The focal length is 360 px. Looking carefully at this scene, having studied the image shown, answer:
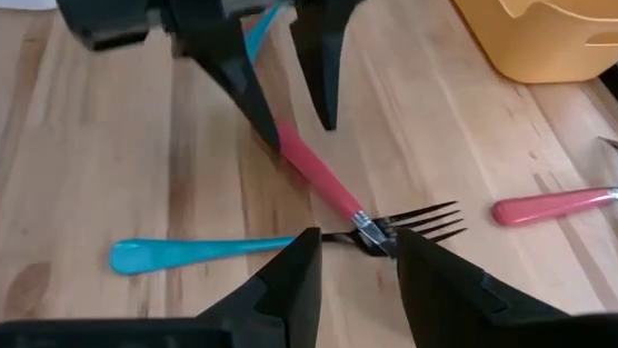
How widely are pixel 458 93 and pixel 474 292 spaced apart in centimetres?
28.2

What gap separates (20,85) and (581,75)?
459 mm

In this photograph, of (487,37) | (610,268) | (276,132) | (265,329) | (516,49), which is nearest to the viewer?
(265,329)

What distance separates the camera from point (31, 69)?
0.868ft

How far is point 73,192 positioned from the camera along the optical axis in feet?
0.722

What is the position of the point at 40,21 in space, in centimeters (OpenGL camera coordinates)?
(-20.7, 11.8, -29.0)

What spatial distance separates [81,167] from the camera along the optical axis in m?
0.230

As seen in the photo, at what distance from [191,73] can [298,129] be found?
0.094 meters

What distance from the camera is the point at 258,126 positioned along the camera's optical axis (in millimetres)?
204

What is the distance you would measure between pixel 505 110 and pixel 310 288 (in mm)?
298

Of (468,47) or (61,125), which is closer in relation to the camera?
(61,125)

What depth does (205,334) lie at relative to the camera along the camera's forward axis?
1.38 inches

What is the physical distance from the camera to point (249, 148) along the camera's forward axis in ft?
0.829

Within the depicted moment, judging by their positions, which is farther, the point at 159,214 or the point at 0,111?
the point at 0,111

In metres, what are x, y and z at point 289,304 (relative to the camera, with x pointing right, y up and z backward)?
(-0.003, -0.022, -0.062)

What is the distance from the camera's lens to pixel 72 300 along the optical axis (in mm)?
190

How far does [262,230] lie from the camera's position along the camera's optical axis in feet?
0.729

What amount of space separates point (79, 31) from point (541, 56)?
327mm

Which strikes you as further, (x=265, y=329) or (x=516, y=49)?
(x=516, y=49)

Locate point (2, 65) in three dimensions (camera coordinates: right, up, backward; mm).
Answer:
(-213, 76, -263)

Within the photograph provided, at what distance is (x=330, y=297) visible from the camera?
0.676ft

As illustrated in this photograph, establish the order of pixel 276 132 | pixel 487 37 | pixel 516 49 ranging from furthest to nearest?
pixel 487 37
pixel 516 49
pixel 276 132
